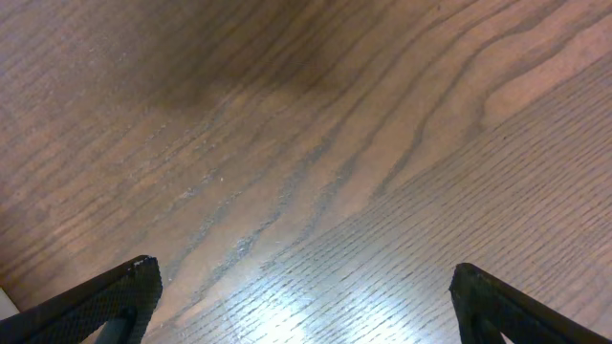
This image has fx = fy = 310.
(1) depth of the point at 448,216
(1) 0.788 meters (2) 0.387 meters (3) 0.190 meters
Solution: (3) 0.190 meters
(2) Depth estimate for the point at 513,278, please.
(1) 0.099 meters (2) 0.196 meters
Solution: (2) 0.196 meters
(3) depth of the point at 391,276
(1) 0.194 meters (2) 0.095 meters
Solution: (1) 0.194 meters
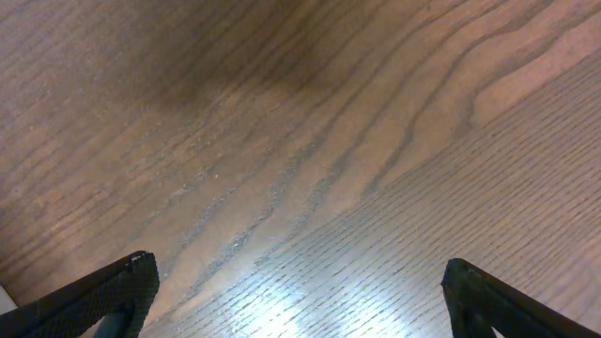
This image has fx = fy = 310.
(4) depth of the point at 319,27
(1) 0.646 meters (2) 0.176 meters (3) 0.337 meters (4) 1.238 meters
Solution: (2) 0.176 meters
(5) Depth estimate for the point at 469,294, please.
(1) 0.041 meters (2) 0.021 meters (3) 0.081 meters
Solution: (3) 0.081 meters
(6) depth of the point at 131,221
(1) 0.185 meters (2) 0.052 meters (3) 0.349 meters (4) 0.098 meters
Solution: (1) 0.185 meters
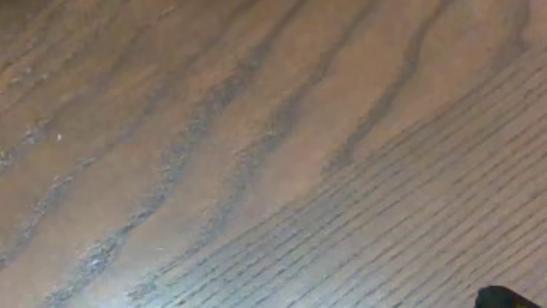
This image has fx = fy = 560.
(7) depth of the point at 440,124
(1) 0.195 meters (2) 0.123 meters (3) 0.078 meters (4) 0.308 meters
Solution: (1) 0.195 meters
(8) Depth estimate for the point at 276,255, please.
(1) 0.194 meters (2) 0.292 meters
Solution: (1) 0.194 meters
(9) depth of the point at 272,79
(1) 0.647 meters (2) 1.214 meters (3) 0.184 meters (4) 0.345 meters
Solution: (3) 0.184 meters
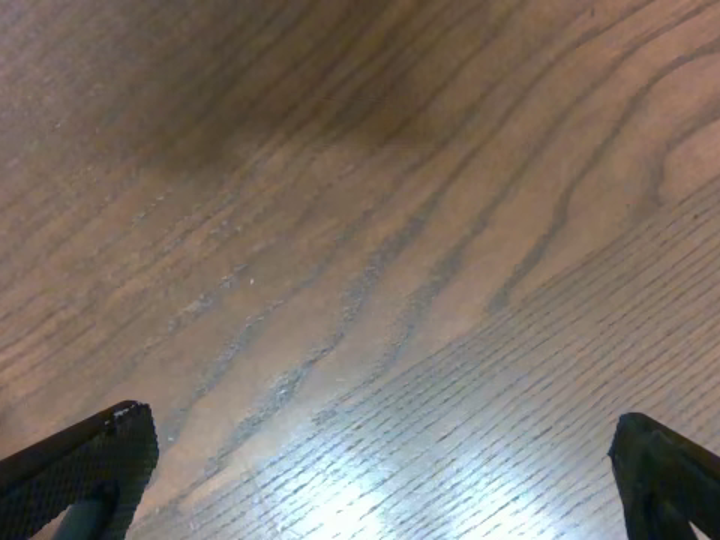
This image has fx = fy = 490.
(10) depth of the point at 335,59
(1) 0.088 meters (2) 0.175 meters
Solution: (2) 0.175 meters
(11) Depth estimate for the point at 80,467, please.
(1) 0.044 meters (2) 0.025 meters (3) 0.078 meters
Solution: (3) 0.078 meters
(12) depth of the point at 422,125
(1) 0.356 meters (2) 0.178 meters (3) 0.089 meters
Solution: (2) 0.178 meters
